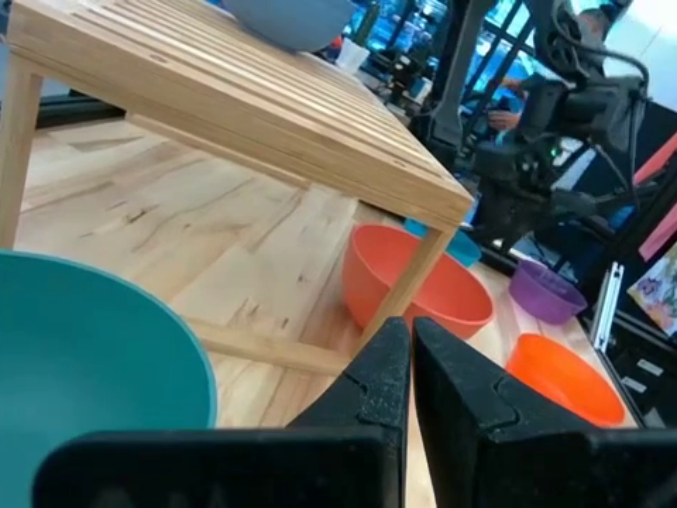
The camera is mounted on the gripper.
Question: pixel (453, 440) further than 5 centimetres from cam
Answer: Yes.

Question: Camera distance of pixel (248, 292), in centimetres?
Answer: 41.7 centimetres.

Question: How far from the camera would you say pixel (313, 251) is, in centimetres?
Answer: 54.5 centimetres.

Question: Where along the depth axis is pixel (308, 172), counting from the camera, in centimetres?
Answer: 27.1 centimetres.

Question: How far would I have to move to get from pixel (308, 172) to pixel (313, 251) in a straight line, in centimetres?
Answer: 27.8 centimetres.

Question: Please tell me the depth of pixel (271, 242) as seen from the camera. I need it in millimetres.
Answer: 518 millimetres.

